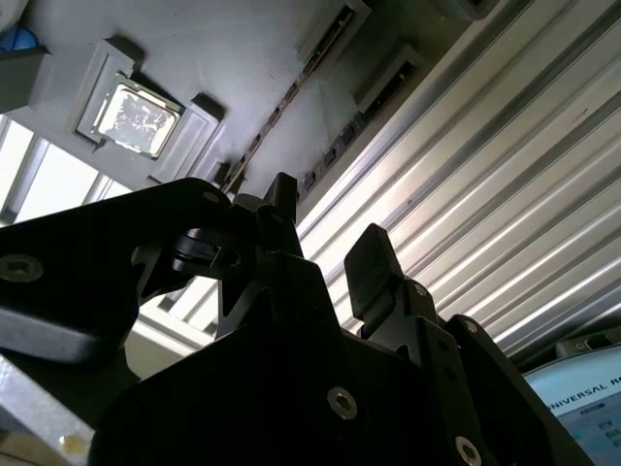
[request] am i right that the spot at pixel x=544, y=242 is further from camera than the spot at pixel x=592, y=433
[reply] No.
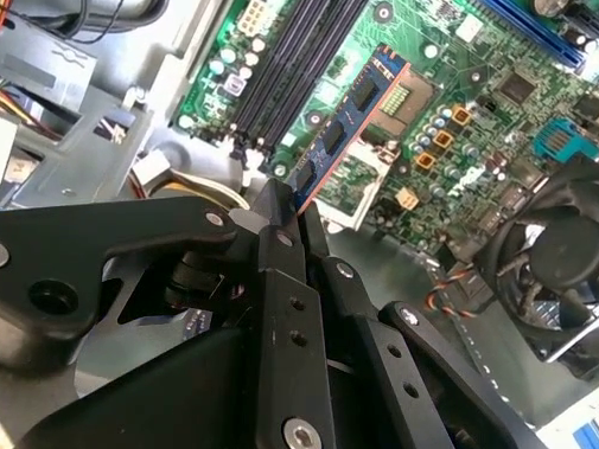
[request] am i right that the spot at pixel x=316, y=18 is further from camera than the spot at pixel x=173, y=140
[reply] No.
